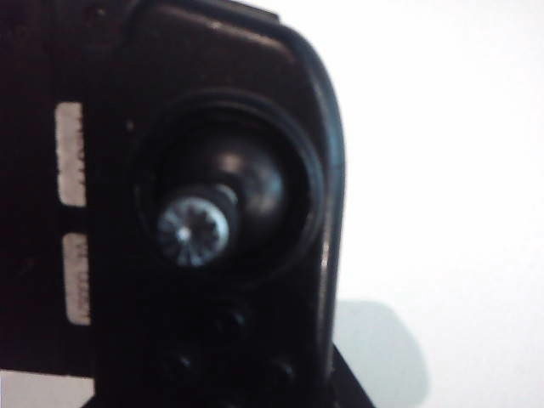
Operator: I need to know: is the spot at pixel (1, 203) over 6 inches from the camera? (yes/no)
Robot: no
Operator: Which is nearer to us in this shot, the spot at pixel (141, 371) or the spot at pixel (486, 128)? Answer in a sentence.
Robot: In this photo, of the spot at pixel (141, 371) and the spot at pixel (486, 128), the one closer to the camera is the spot at pixel (141, 371).
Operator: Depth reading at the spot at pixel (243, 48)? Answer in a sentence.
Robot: The spot at pixel (243, 48) has a depth from the camera of 2.2 inches.
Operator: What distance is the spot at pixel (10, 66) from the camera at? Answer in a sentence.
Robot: The camera's distance to the spot at pixel (10, 66) comes out to 2.7 inches.
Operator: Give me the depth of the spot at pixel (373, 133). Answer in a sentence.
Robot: The spot at pixel (373, 133) is at a depth of 3.8 inches.
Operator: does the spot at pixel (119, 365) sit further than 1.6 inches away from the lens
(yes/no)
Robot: yes
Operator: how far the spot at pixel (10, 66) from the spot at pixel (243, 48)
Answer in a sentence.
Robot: Taking depth into account, the spot at pixel (10, 66) and the spot at pixel (243, 48) are 1.7 inches apart.
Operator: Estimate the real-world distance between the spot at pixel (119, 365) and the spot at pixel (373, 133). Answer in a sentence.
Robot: A straight line from the spot at pixel (119, 365) to the spot at pixel (373, 133) would be 3.0 inches long.
